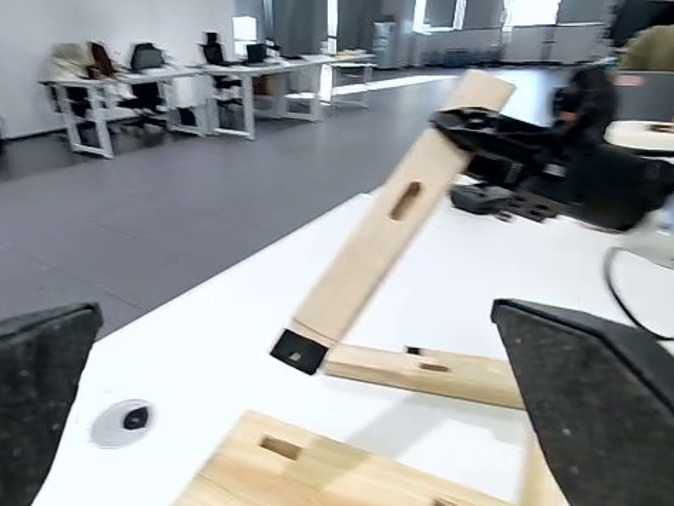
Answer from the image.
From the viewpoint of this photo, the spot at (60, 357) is 78 mm away.
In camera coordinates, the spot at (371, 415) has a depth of 397 mm.
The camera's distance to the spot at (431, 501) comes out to 293 mm.
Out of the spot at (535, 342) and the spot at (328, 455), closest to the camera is the spot at (535, 342).
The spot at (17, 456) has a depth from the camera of 65 mm.
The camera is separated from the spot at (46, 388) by 73 mm.
